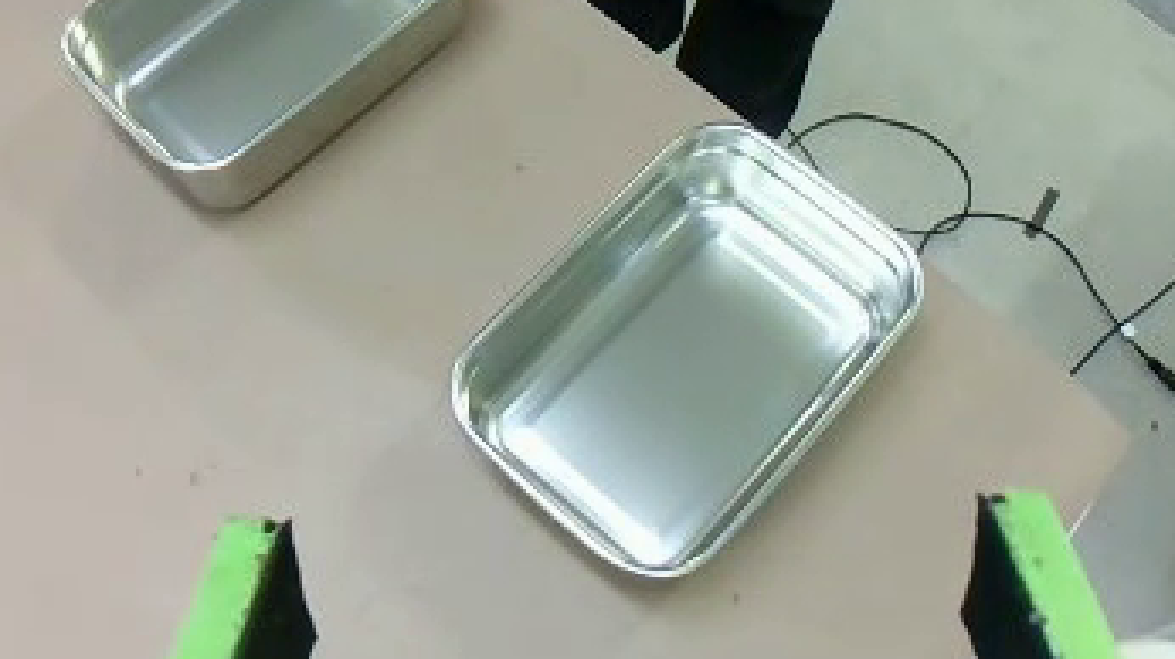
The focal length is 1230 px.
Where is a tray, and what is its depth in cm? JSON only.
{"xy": [687, 344], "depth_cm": 54.6}
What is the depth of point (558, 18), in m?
0.63
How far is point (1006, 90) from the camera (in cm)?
170.0
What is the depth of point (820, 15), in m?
1.31
